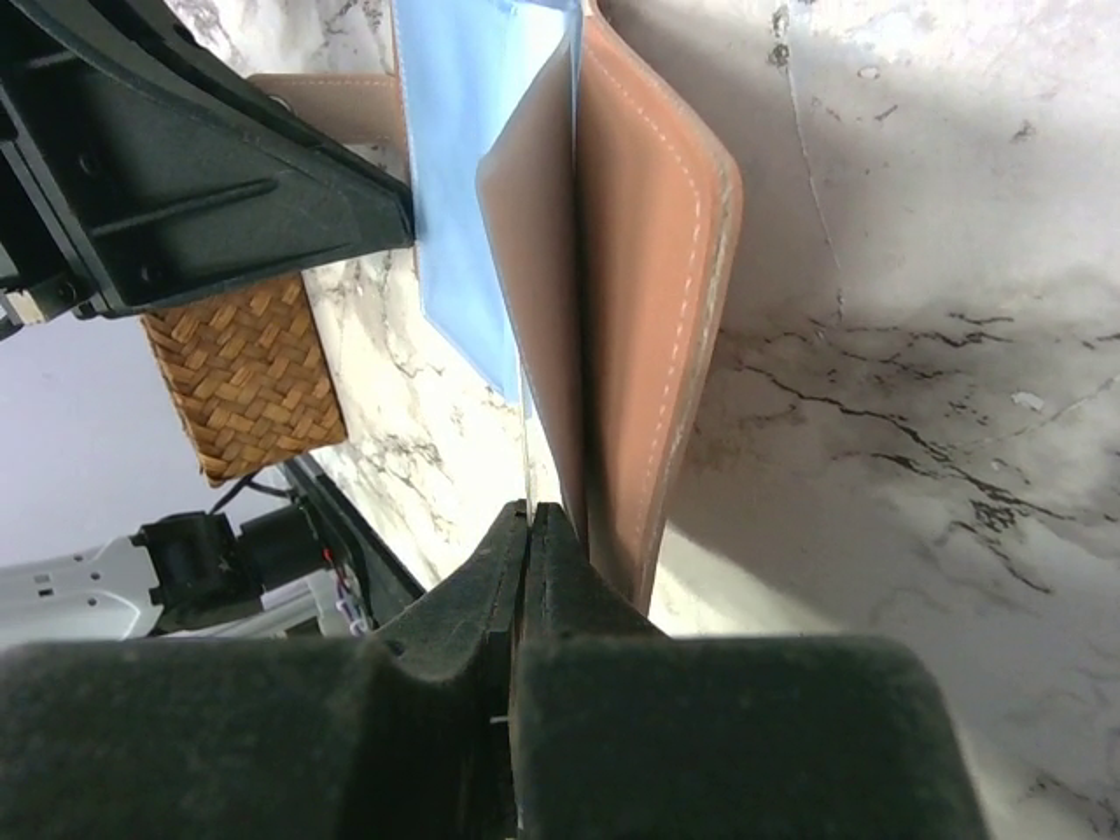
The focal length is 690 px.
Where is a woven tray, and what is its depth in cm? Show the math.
Position in the image: (238, 354)
Endpoints: (173, 402), (321, 353)
Apparent size = sqrt((321 - 173)^2 + (402 - 353)^2) = 156 px
Real size: about 7.9 cm
Distance from the camera = focal length * real size / apparent size = 690 * 7.9 / 156 = 34.9 cm
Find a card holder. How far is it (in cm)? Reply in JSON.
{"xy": [616, 314], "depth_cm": 10.8}
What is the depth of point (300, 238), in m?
0.188
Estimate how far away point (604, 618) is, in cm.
8.3
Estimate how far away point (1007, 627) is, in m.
0.098
